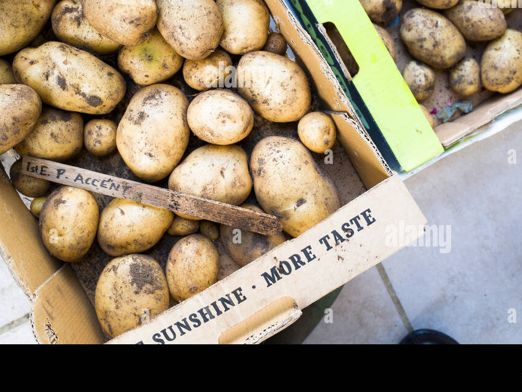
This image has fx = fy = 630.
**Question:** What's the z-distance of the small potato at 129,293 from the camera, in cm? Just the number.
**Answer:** 54.1

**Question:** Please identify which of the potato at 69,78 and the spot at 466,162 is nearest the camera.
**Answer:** potato at 69,78

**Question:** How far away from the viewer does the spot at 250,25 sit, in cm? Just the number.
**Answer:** 58.3

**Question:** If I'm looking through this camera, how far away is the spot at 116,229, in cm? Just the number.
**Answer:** 56.5

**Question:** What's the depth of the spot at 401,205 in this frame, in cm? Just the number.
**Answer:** 48.3

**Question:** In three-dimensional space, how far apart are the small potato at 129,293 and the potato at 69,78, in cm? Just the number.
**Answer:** 19.6

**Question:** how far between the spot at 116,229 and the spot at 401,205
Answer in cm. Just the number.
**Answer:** 25.1

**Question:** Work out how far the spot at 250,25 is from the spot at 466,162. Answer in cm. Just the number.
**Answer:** 38.1

